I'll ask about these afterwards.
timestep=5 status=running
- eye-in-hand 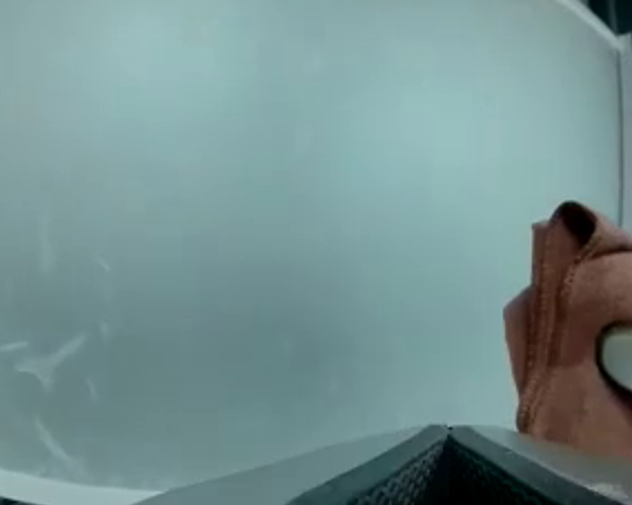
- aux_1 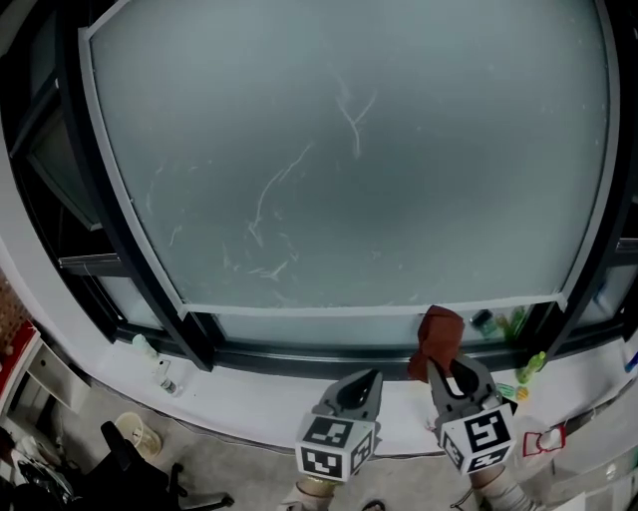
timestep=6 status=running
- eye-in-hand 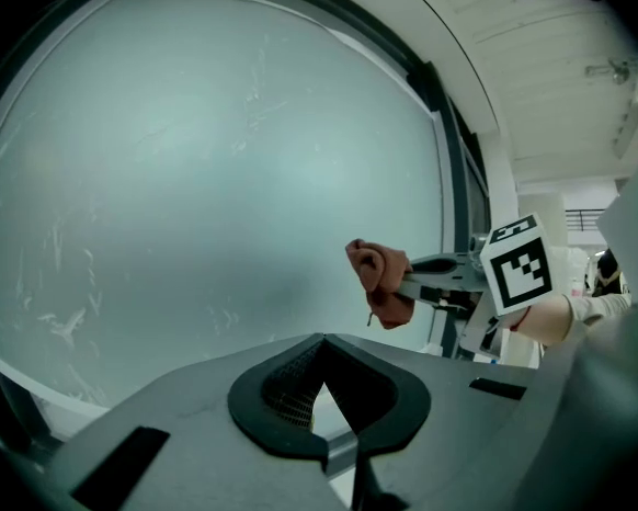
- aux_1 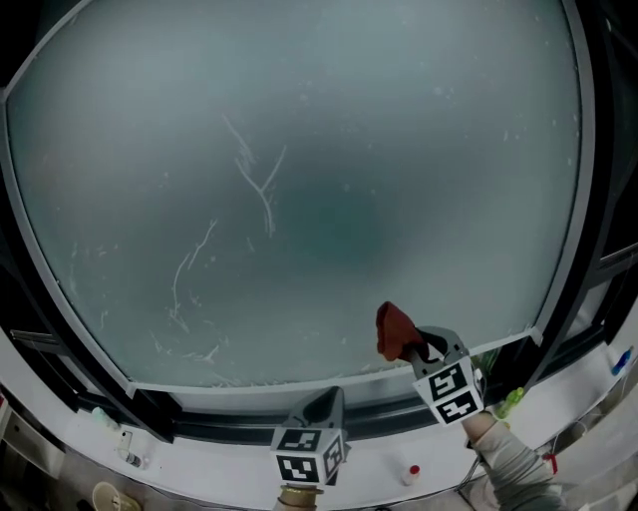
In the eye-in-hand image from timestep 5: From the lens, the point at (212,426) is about 0.46 m away.
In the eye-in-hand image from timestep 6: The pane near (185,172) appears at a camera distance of 0.20 m.
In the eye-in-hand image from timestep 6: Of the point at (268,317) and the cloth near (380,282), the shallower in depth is the cloth near (380,282).
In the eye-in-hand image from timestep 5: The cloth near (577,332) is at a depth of 0.12 m.
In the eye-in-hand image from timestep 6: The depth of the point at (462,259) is 0.17 m.
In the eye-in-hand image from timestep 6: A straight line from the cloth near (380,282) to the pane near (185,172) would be 0.33 m long.
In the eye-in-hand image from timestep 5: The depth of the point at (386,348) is 0.50 m.
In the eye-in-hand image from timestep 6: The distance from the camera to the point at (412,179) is 0.50 m.
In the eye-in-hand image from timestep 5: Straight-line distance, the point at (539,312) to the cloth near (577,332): 0.02 m.
